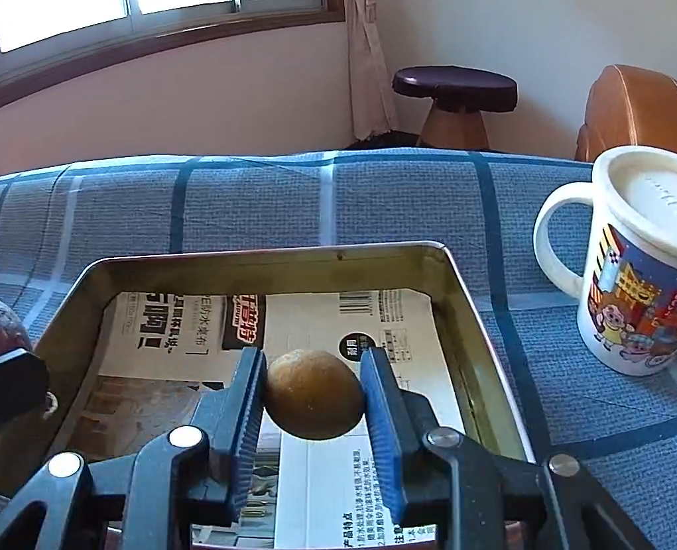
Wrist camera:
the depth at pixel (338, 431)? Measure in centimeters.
10.8cm.
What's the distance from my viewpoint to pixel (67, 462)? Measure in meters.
0.063m.
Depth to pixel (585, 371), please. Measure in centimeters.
19.2cm.
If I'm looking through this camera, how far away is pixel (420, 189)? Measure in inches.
10.0in.
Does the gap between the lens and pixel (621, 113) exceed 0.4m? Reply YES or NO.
YES.
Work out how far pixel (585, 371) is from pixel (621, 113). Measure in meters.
1.060m.
